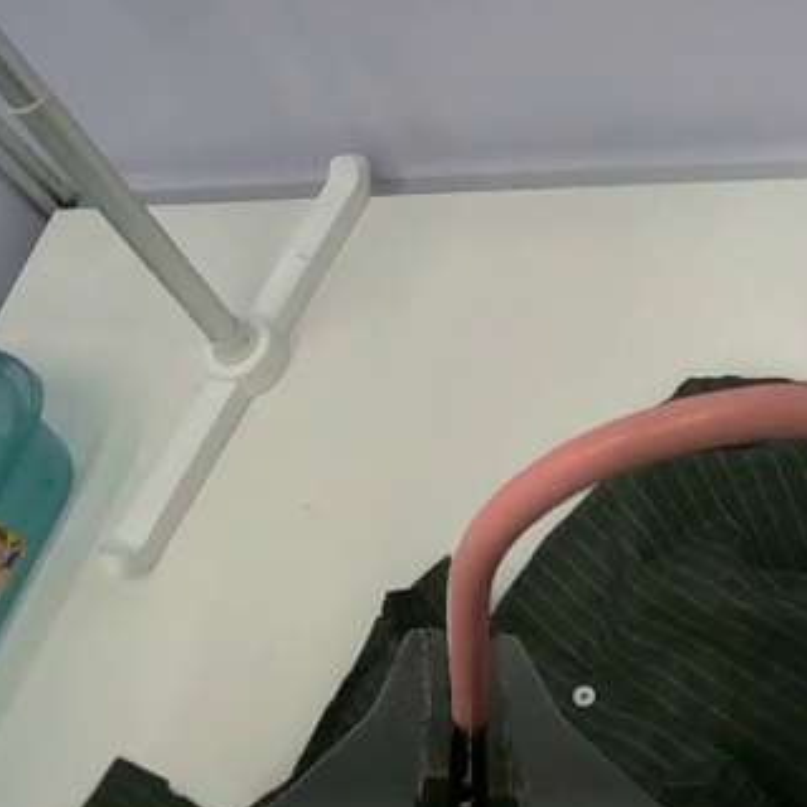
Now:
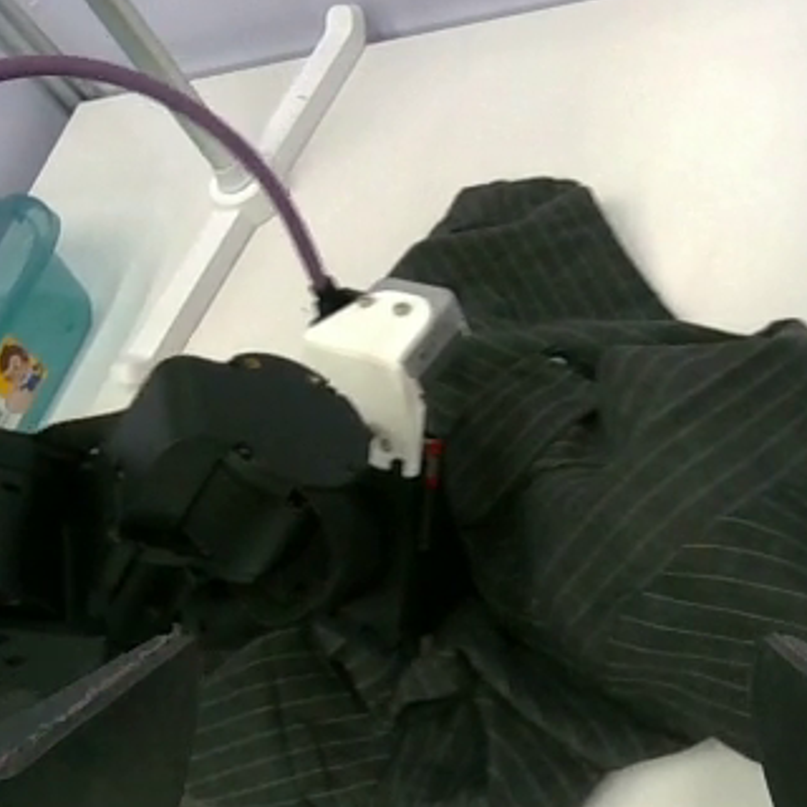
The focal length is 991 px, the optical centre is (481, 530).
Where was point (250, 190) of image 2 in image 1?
[250, 362]
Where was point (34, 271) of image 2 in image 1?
[18, 446]
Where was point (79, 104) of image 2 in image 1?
[54, 211]
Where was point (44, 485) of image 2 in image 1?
moved
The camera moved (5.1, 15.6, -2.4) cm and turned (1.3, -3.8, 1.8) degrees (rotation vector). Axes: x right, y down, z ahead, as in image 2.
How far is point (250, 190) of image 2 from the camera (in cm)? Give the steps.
In image 1: (250, 362)
Lens distortion: small
Without the rotation = (250, 362) rotated by (-1.3, 3.8, -1.8) degrees = (314, 393)
Shift in y = 393 - 190 = 203 px
Pixels from centre = 393 - 530 = -137 px
Depth = (focal length * move down - pixels from centre * move ahead) / shift = (991 * 15.6 - (-137) * (-2.4)) / 203 = (15459.6 - 328.8) / 203 = 15130.8 / 203 = 74.5 cm
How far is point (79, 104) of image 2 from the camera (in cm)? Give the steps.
In image 1: (54, 211)
Lens distortion: small
Without the rotation = (54, 211) rotated by (-1.3, 3.8, -1.8) degrees = (123, 256)
Shift in y = 256 - 104 = 152 px
Pixels from centre = 256 - 530 = -274 px
Depth = (focal length * move down - pixels from centre * move ahead) / shift = (991 * 15.6 - (-274) * (-2.4)) / 152 = (15459.6 - 657.6) / 152 = 14802 / 152 = 97.4 cm
